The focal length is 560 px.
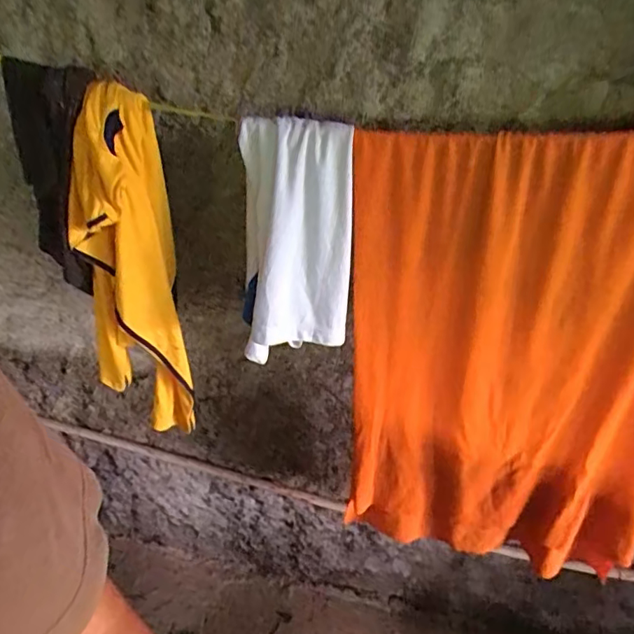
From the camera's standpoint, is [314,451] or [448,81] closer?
[448,81]

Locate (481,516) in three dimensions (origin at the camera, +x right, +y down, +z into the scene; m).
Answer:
(0.295, 0.358, 1.003)

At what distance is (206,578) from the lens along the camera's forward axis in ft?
4.967

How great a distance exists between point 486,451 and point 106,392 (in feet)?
2.737

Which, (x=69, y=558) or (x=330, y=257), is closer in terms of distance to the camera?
(x=69, y=558)

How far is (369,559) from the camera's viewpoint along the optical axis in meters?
1.382

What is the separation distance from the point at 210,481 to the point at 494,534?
66.9 centimetres

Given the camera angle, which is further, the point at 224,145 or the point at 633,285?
the point at 224,145

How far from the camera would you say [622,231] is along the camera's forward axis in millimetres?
748

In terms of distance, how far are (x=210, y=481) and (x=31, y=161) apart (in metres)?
0.840

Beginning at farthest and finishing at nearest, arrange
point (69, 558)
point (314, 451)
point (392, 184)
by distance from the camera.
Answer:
point (314, 451) > point (392, 184) > point (69, 558)

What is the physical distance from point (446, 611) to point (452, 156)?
47.58 inches

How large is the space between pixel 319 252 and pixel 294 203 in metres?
0.081

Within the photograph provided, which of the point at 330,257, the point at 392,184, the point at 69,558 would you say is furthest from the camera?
the point at 330,257

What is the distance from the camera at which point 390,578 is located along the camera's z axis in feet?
4.744

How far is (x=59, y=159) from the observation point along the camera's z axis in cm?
77.8

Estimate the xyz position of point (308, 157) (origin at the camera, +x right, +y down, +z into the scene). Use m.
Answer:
(-0.011, -0.216, 0.756)

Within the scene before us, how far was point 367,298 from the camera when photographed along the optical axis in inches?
35.25

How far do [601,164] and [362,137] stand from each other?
11.63 inches

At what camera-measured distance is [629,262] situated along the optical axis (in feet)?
2.498

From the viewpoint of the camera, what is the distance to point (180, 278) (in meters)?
1.093

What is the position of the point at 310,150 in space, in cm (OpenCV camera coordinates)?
(-0.9, -22.5, 75.2)

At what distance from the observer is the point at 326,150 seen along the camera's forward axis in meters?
0.758
